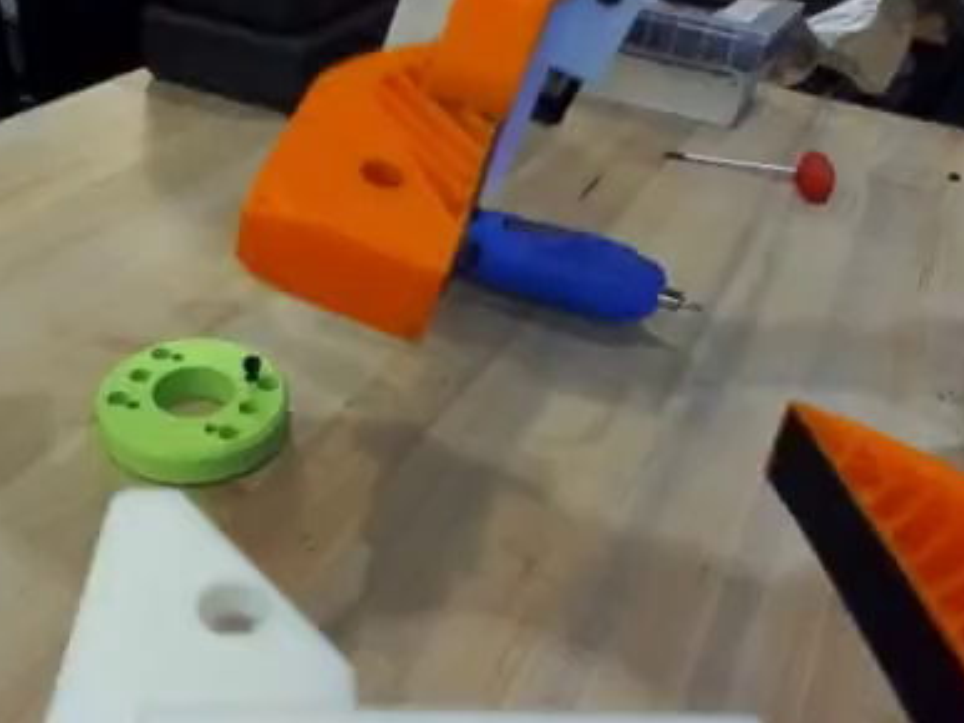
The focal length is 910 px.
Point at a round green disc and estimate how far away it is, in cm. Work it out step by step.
Position in the image: (190, 407)
Endpoints: (95, 411), (287, 411)
Size in pixels = 287 - 95 = 192 px
Actual size ≈ 8.6 cm
Depth = focal length × actual size / size in pixels = 910 × 8.6 / 192 = 40.8 cm
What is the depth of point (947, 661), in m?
0.118
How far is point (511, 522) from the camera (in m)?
0.397
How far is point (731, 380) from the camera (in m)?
0.490
